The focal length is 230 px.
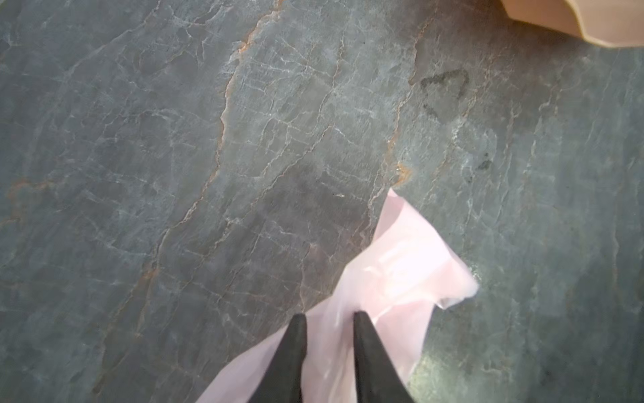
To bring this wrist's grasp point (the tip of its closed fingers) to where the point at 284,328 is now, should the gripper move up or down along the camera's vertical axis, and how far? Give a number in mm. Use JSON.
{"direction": "down", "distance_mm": 29}

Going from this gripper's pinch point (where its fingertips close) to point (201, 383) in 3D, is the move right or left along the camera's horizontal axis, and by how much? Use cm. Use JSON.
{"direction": "left", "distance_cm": 7.7}

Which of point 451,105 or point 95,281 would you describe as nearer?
point 95,281

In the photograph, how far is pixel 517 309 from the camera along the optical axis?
162mm

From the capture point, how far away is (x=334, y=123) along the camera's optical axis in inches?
6.74

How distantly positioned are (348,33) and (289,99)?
0.072m

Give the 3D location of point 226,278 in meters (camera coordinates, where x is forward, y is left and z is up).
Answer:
(0.152, 0.065, -0.050)

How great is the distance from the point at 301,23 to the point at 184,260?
188 millimetres

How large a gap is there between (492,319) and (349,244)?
0.113 meters

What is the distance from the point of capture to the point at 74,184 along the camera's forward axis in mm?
153

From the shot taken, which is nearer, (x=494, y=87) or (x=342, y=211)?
(x=342, y=211)

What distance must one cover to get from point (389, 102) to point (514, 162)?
4.24 inches

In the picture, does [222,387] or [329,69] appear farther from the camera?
[329,69]

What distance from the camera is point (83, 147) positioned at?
0.514 feet

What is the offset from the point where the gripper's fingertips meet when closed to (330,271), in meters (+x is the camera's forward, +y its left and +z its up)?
(0.063, -0.005, 0.004)

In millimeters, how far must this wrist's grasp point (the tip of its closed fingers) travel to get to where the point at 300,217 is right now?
79

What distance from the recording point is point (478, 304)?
0.161m

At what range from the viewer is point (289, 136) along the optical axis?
0.549 ft

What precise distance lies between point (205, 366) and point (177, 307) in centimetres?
3.9

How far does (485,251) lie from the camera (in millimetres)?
166

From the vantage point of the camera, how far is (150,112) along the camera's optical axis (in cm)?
16.3

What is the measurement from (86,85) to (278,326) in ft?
0.693

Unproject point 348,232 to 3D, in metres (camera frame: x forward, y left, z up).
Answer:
(0.161, -0.017, -0.022)

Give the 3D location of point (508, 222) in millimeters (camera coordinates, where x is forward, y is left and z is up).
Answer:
(170, -139, -17)

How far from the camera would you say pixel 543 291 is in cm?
16.5
